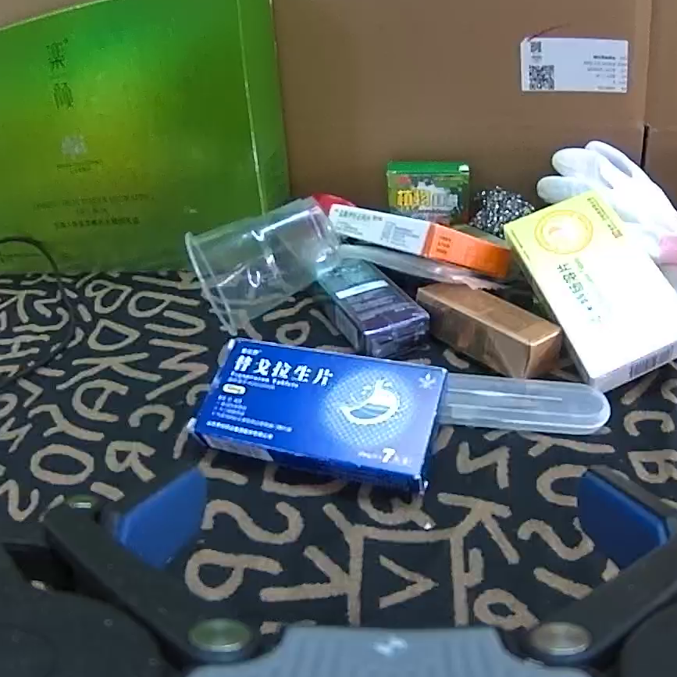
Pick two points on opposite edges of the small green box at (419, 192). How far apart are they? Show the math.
True size ≈ 6.1 cm
Endpoints: (386, 192), (469, 192)
Apparent size = 469 − 386 = 83 px
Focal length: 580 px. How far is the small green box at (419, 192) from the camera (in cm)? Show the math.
Depth = focal length × true size ÷ apparent size = 580 × 6.1 ÷ 83 = 42.6 cm
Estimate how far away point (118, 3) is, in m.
0.292
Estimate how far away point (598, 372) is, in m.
0.275
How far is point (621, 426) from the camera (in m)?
0.267
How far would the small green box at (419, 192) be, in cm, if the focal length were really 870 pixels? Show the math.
Depth = focal length × true size ÷ apparent size = 870 × 6.1 ÷ 83 = 63.9 cm
